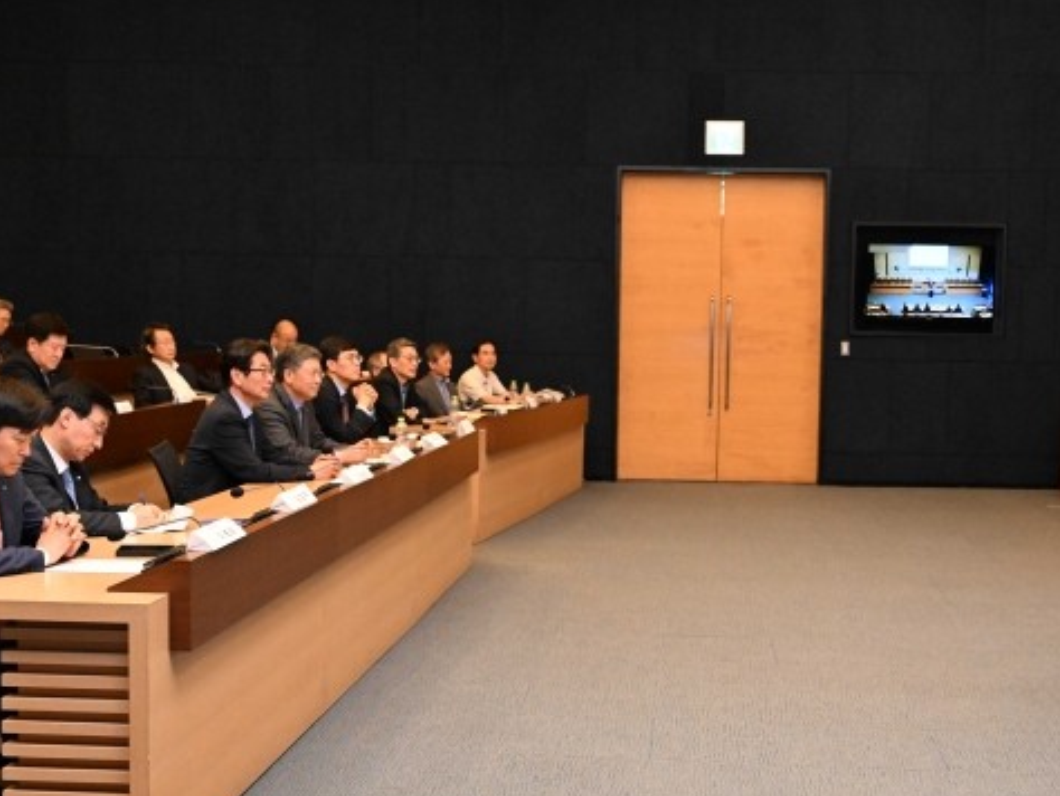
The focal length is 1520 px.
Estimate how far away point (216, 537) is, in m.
3.924
